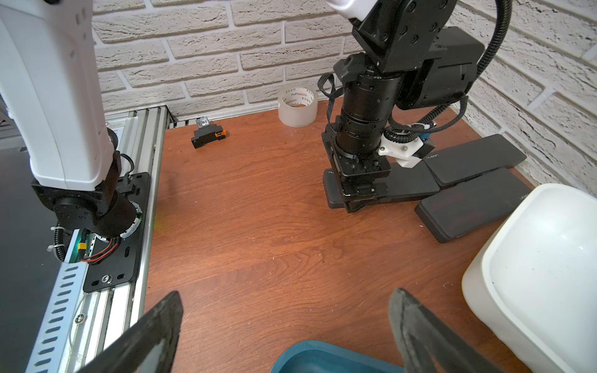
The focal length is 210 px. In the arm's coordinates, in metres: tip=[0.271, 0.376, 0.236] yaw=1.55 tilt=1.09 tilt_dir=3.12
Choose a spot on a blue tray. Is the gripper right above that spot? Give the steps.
Blue tray: pixel (336, 356)
Going straight down, the gripper lands at: (287, 330)
Error right in the image ≈ 0.049 m
Error up in the image ≈ -0.023 m
Image right, in the arm's axes = (cos(yaw), sin(yaw)) = (cos(1.55), sin(1.55)) = (0.021, 1.000)
Image up, in the arm's axes = (-sin(yaw), cos(yaw)) = (-1.000, 0.021)
Move = error right × image right + error up × image up = 0.049 × (0.021, 1.000) + (-0.023) × (-1.000, 0.021) = (0.024, 0.049) m
New position = tip + move = (0.271, 0.376) + (0.024, 0.049) = (0.295, 0.425) m
Length of the move = √(0.024² + 0.049²) = 0.055 m
Lined up (within 0.02 m)? 0.055 ≥ 0.02, so no
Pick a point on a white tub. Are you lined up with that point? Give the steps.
White tub: pixel (529, 280)
Going straight down, the gripper lands at: (287, 330)
Error right in the image ≈ 0.351 m
Error up in the image ≈ 0.059 m
Image right, in the arm's axes = (cos(yaw), sin(yaw)) = (cos(1.55), sin(1.55)) = (0.021, 1.000)
Image up, in the arm's axes = (-sin(yaw), cos(yaw)) = (-1.000, 0.021)
Move = error right × image right + error up × image up = 0.351 × (0.021, 1.000) + 0.059 × (-1.000, 0.021) = (-0.052, 0.352) m
New position = tip + move = (0.271, 0.376) + (-0.052, 0.352) = (0.219, 0.728) m
Length of the move = √((-0.052)² + 0.352²) = 0.356 m
Lined up (within 0.02 m)? 0.356 ≥ 0.02, so no
